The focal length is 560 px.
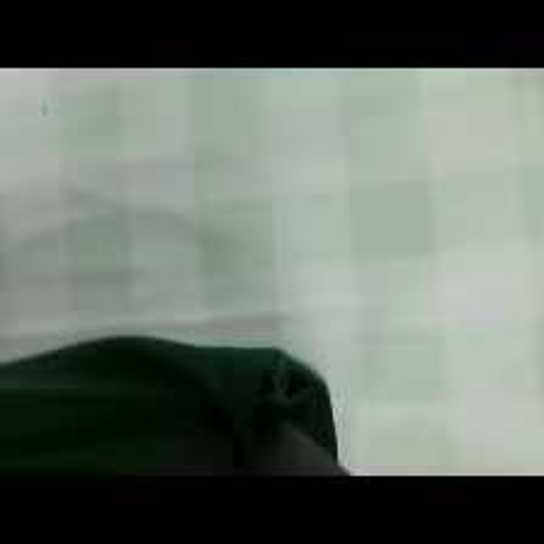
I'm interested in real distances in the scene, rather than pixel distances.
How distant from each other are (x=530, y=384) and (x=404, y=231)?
9.3 centimetres

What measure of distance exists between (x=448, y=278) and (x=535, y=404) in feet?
0.233

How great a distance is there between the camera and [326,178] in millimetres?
285

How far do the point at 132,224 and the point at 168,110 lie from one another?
6.5cm

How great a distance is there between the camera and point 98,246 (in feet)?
1.032

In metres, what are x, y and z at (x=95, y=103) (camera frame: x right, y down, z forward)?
(-0.079, -0.112, 0.313)

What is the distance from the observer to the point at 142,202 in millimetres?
308

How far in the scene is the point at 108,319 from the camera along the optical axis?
314mm

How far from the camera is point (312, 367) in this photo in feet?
0.943

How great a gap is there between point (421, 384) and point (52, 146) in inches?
9.45

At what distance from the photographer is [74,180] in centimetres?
31.7

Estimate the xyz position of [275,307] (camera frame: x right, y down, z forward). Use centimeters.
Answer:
(2.1, 0.3, 29.1)

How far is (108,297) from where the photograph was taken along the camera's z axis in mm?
314

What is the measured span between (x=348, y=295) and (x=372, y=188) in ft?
0.180

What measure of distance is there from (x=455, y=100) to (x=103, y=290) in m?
0.207

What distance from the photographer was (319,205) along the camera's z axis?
28.6 cm

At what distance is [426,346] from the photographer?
0.274 meters

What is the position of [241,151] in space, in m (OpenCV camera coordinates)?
(0.003, -0.080, 0.295)
